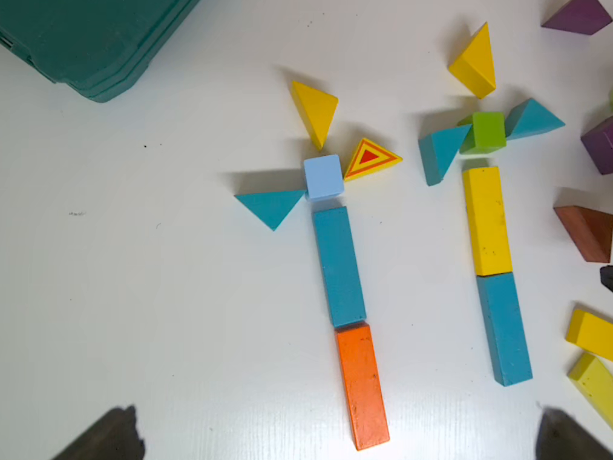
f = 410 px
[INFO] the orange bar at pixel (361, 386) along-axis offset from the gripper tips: 17 cm
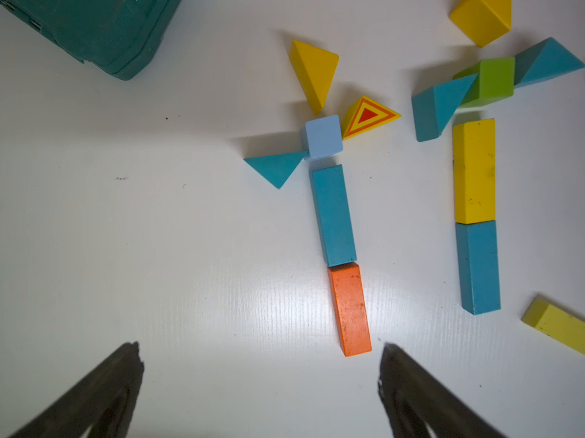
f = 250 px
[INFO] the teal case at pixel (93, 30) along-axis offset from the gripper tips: 15 cm
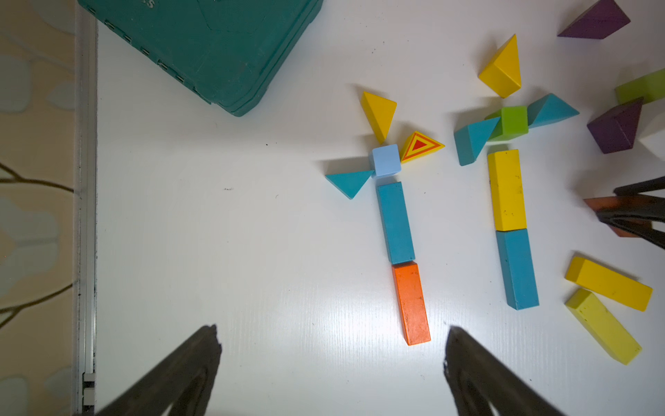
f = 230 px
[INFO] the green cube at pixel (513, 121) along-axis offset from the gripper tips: 22 cm
